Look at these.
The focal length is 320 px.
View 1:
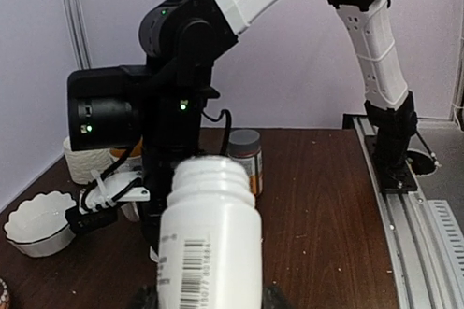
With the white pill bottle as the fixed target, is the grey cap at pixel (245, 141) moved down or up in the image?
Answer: down
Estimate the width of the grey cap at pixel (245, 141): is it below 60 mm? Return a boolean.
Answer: true
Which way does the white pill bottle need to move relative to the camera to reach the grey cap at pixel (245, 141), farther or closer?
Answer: farther
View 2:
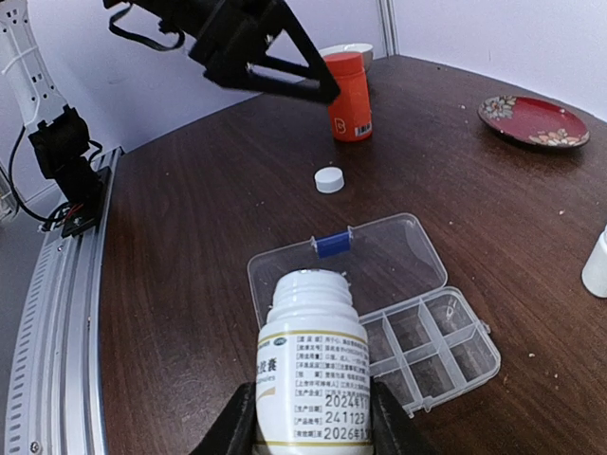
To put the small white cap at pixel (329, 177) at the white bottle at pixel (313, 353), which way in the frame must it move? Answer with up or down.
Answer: down
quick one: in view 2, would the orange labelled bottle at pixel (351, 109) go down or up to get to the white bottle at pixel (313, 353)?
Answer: down
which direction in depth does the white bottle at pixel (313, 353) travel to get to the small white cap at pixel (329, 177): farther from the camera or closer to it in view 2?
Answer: farther
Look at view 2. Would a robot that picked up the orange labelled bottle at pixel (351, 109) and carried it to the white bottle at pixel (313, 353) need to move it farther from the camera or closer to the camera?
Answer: closer
